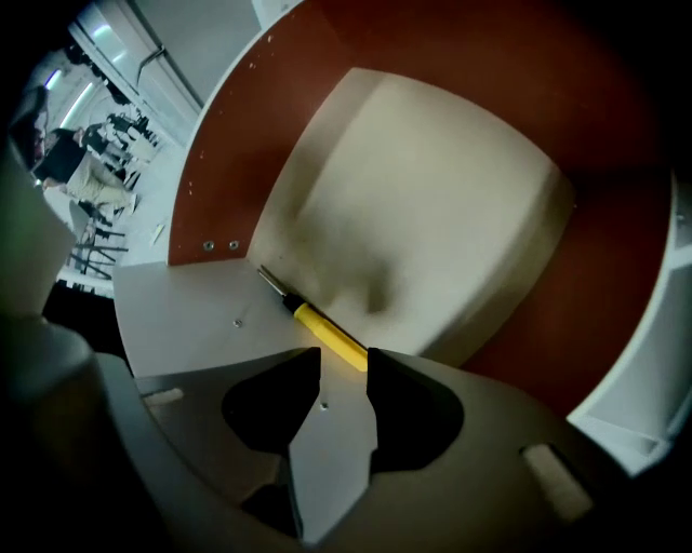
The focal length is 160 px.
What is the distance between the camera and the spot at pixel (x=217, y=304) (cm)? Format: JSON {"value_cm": 12.4}
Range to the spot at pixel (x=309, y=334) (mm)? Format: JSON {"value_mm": 155}
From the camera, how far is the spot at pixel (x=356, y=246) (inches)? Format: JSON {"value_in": 5.9}
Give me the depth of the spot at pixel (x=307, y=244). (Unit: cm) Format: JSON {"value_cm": 16.3}
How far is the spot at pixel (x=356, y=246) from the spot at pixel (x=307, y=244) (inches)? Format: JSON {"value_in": 2.0}
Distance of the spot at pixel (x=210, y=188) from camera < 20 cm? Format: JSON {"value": true}
